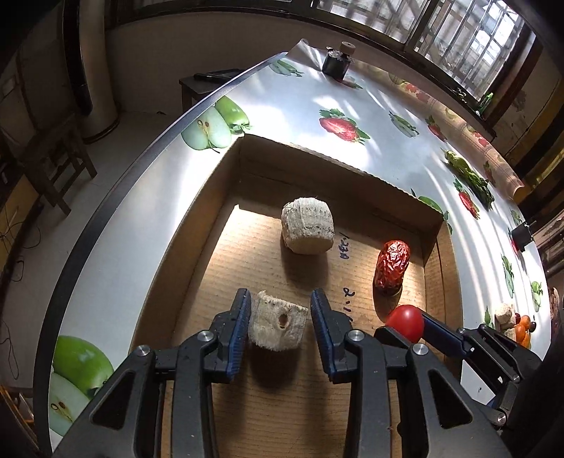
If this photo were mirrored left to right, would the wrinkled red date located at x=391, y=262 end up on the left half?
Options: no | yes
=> yes
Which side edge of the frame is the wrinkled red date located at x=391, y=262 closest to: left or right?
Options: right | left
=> right
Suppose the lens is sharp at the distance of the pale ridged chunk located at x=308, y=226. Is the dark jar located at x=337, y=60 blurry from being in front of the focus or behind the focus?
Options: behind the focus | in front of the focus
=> behind the focus
